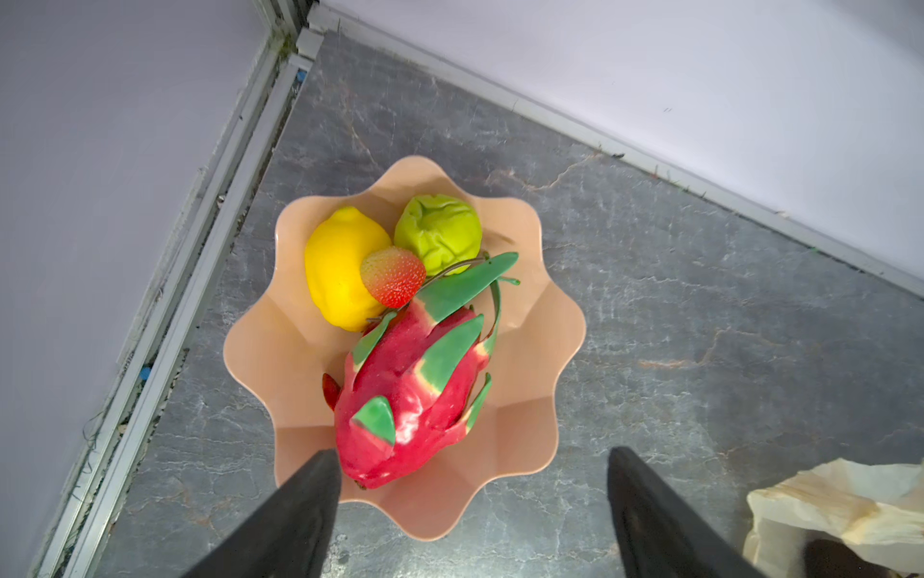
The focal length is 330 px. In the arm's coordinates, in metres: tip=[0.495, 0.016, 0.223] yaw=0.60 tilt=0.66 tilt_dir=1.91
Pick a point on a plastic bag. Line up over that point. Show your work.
Plastic bag: at (840, 495)
Where the gripper would land: (429, 405)
Error right in the image ~ 0.305 m
Error up in the image ~ -0.071 m
Image right, in the arm's axes = (cos(yaw), sin(yaw)) = (cos(0.60), sin(0.60)) = (0.825, 0.565)
Image up, in the arm's axes = (-sin(yaw), cos(yaw)) = (-0.565, 0.825)
Move = error right * image right + error up * image up = 0.305 * (0.825, 0.565) + (-0.071) * (-0.565, 0.825) = (0.292, 0.114) m
Target = tip + move = (0.495, 0.016) + (0.292, 0.114) = (0.787, 0.130) m
Length of the move = sqrt(0.292**2 + 0.114**2) = 0.313 m
Lined up to begin with (within 0.02 m)? 0.313 >= 0.02, so no
